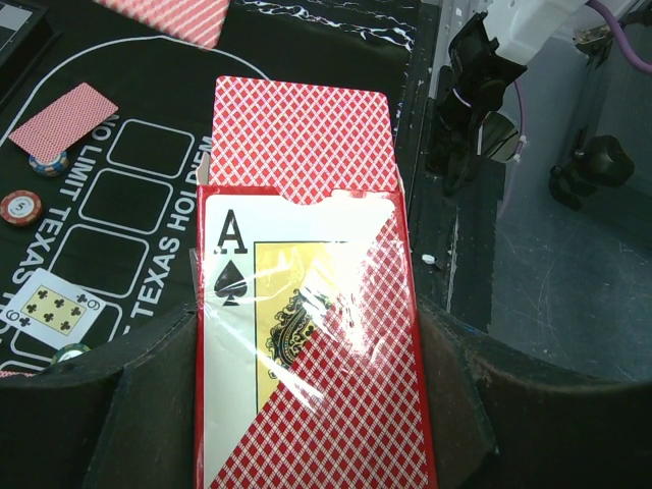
### Estimate depth: point (341,351). [centimetres] Number only.
11.1

### Depth estimate for point (209,80), please. [centimetres] Number only.
56.1

### What's the depth to point (169,89) (centimetres)? Number only.
54.6

### Where along the depth axis is point (289,191), counting from the camera (centimetres)? Number only.
12.6

### So how far away from us is point (251,162) in this picture (centimetres)? Number only.
12.8

